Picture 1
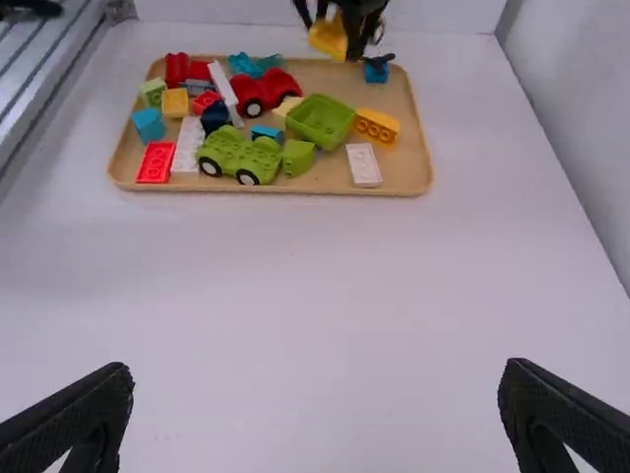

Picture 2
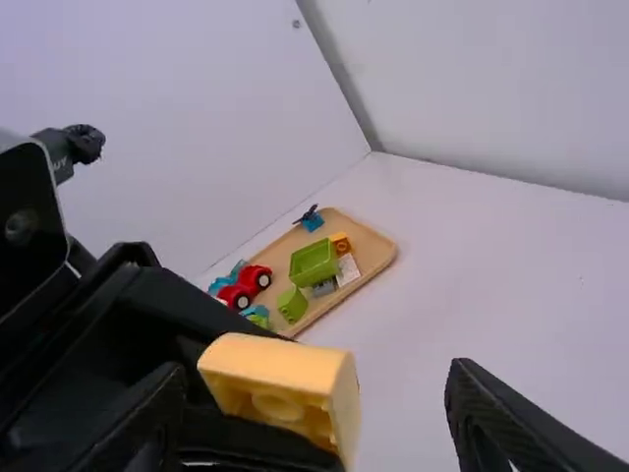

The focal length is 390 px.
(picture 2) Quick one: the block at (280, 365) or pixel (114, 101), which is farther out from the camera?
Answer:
pixel (114, 101)
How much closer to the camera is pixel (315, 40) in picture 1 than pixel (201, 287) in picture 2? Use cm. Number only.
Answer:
33.8
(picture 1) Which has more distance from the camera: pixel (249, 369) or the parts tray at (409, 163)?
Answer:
parts tray at (409, 163)
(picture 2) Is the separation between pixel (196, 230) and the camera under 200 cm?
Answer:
yes
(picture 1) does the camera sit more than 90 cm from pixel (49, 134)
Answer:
no
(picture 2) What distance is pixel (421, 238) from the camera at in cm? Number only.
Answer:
51.9
